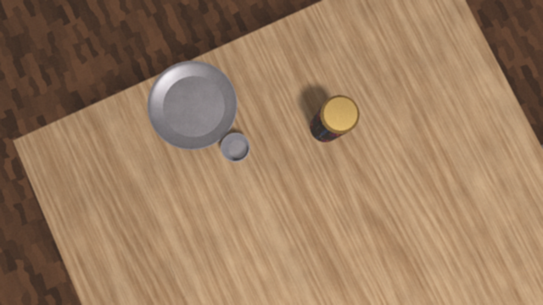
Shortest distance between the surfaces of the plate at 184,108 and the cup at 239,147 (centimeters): 1.0cm
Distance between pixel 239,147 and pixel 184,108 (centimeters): 11.8cm
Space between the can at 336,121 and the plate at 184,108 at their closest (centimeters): 12.7cm
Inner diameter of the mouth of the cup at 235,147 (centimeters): 4.4cm
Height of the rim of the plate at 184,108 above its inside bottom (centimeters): 1.1cm
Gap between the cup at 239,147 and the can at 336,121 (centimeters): 10.5cm
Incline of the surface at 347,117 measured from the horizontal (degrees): 0°
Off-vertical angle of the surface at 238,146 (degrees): 90°
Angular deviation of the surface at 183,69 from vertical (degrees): 67°
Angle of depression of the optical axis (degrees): 86°
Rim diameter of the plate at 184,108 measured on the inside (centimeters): 15.1cm
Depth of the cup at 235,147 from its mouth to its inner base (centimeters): 3.6cm
